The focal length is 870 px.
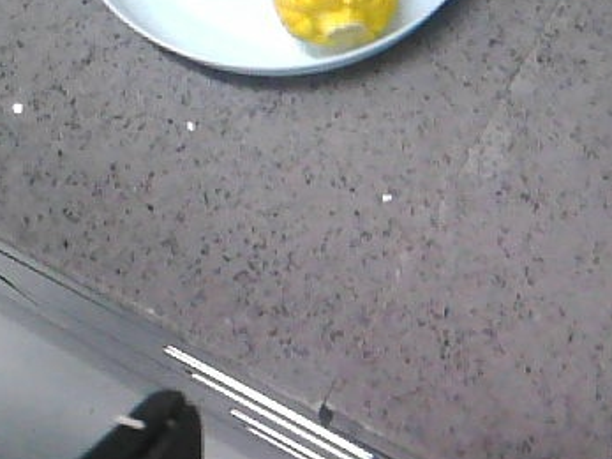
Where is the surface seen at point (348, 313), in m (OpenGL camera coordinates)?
(0.016, -0.032, -0.333)

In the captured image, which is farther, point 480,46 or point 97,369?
point 97,369

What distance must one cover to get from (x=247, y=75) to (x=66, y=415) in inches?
37.83

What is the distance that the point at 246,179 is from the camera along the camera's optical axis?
1.175 ft

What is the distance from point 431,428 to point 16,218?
7.20 inches

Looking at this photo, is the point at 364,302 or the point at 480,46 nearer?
the point at 364,302

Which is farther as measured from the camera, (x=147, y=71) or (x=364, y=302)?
(x=147, y=71)

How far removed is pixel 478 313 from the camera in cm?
32.8

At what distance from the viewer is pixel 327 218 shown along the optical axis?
34.8 centimetres

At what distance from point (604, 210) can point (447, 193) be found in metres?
0.063

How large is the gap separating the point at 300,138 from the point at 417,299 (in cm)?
8.4

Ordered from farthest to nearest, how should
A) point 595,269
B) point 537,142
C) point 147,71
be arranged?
1. point 147,71
2. point 537,142
3. point 595,269

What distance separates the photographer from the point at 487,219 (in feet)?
1.120

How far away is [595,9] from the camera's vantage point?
1.225ft

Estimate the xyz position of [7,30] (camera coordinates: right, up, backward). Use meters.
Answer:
(-0.129, 0.087, -0.395)

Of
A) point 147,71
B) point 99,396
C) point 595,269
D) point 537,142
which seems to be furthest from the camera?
point 99,396

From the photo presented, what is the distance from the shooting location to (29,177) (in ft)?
1.204

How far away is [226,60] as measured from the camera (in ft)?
1.202

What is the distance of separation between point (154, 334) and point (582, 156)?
19.0 centimetres

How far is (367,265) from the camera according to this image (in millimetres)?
339

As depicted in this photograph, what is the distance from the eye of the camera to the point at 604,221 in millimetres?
336

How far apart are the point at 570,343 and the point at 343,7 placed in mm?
157

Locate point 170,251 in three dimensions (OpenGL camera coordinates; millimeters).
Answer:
(-53, -9, -349)
